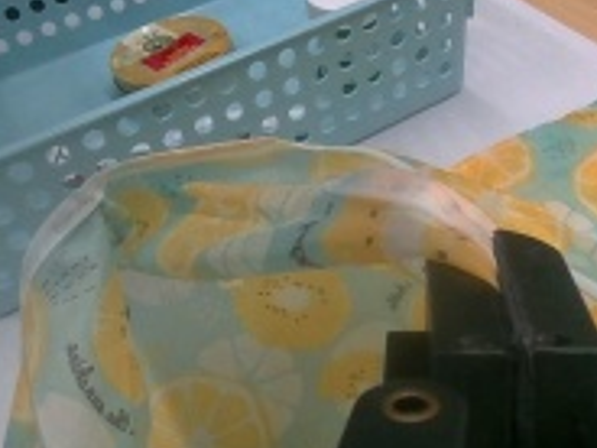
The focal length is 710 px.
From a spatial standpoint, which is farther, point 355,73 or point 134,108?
point 355,73

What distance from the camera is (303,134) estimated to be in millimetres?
361

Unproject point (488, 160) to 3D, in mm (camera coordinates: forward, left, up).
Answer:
(343, -95, 32)

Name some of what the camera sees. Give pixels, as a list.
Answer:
- lemon-print bag [274, 336]

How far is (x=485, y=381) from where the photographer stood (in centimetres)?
7.7

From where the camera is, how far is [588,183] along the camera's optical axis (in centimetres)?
32.2

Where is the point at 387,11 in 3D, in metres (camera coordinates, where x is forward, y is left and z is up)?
(0.332, -0.043, 0.099)

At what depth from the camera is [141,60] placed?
425 millimetres

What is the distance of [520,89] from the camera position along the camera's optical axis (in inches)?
15.28

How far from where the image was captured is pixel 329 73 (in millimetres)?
339

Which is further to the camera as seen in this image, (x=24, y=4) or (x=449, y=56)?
(x=24, y=4)

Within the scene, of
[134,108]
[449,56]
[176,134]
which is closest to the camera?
[134,108]

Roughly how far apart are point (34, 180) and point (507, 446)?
0.261 metres

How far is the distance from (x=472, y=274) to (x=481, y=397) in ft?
0.109

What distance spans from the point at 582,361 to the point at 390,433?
0.079 ft

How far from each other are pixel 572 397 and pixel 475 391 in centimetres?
1.1

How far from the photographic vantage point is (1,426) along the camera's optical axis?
0.987ft

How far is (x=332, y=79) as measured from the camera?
1.126ft
